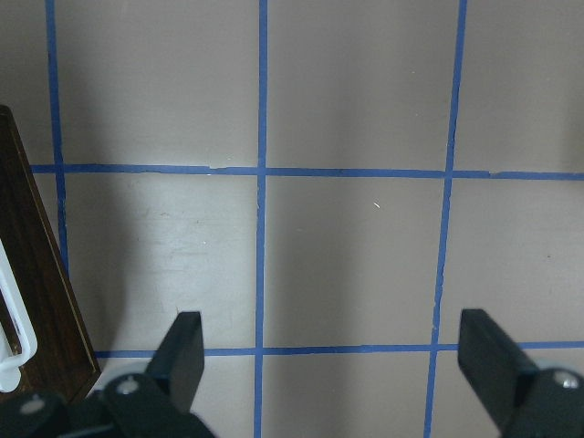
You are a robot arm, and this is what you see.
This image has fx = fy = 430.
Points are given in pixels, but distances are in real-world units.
The vector from the spot at (483, 276) to the spot at (98, 109) has a length of 52.7 cm.
Relative to the camera, the spot at (252, 249) sits at a depth of 53.7 cm.
Straight-line distance, the spot at (246, 36) to the spot at (182, 42): 7.4 cm.
The spot at (483, 276) lies at roughly 57.3 cm from the camera.
